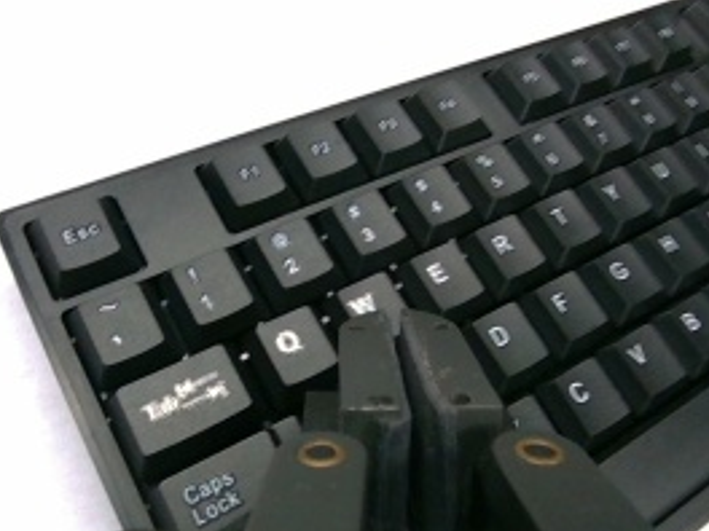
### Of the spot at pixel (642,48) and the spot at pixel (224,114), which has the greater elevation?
the spot at pixel (642,48)

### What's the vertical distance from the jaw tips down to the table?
0.027 m

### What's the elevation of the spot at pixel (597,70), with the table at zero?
0.024 m

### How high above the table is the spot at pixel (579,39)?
0.021 m

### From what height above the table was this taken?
0.130 m

